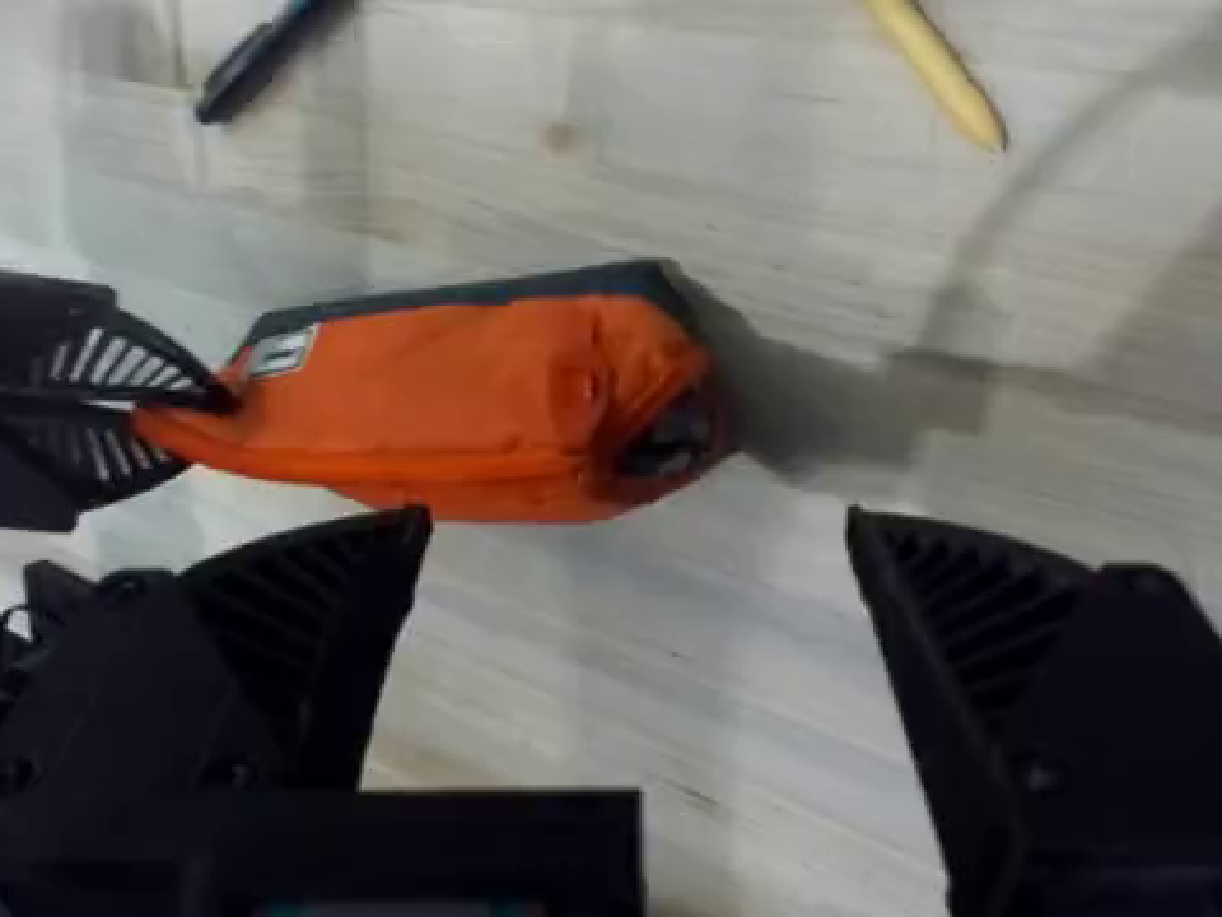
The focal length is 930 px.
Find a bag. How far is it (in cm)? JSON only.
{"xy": [497, 403], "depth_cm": 28.2}
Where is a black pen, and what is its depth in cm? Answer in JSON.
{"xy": [258, 54], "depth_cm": 38.0}
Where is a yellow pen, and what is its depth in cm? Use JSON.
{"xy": [920, 42], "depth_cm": 26.9}
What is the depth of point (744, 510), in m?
0.34
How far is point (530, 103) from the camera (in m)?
0.34
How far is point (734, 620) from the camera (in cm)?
36.0
